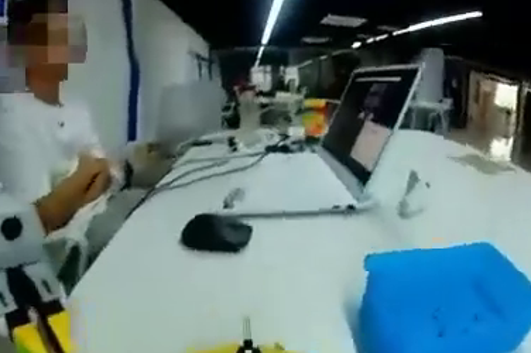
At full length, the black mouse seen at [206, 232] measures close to 9.1 centimeters.
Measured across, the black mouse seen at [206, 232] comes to 4.6 centimeters.
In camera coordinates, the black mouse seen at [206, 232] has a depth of 39.0 centimeters.
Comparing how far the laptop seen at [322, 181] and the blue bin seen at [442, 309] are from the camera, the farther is the laptop.
